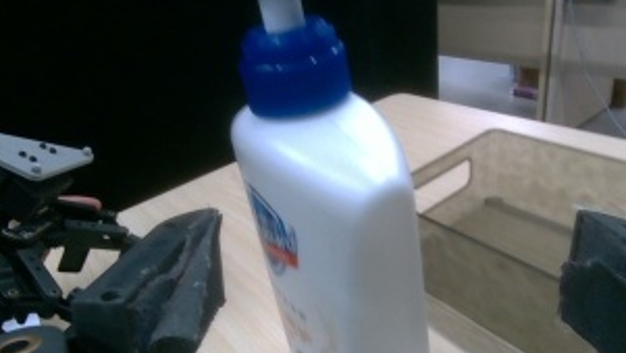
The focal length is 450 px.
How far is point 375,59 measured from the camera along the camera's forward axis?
1575 mm

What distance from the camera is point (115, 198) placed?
1.312 m

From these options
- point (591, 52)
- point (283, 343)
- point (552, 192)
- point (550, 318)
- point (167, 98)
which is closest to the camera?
point (550, 318)

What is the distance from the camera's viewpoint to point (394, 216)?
137 mm

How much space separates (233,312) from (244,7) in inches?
46.25

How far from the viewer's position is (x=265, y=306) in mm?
377

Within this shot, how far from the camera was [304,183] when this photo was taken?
142 mm

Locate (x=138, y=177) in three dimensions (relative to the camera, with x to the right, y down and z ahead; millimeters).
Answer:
(-493, 5, 1333)

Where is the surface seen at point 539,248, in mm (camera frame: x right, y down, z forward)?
(194, 61, 369)

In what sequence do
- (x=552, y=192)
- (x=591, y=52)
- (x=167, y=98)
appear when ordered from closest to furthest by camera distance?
(x=552, y=192), (x=167, y=98), (x=591, y=52)

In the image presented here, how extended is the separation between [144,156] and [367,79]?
0.787 metres

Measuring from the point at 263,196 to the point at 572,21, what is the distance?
1.744 metres

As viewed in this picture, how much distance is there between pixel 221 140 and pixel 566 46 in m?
1.261

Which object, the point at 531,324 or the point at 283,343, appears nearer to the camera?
the point at 531,324

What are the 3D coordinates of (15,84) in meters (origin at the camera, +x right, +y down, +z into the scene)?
(-0.673, -0.209, 1.097)

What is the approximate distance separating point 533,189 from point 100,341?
16.18 inches

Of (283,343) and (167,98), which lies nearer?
(283,343)

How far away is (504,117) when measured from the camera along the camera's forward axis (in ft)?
2.035

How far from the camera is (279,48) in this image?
0.468 ft

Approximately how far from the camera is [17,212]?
1.047ft

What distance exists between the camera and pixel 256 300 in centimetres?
38.6

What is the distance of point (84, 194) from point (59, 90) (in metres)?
0.275

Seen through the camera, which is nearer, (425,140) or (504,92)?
(425,140)
